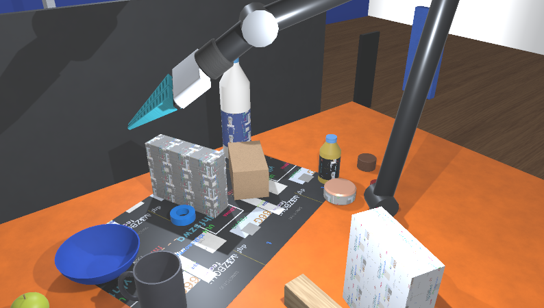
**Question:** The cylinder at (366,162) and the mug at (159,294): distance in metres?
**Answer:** 0.72 meters

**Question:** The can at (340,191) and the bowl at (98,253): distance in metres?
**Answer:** 0.59 meters

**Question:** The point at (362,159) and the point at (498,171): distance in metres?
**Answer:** 0.41 meters

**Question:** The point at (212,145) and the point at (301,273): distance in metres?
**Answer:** 0.81 meters

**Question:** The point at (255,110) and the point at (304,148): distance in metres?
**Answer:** 0.37 meters

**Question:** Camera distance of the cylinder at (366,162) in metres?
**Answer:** 1.26 meters

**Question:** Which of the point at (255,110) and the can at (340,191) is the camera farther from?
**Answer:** the point at (255,110)

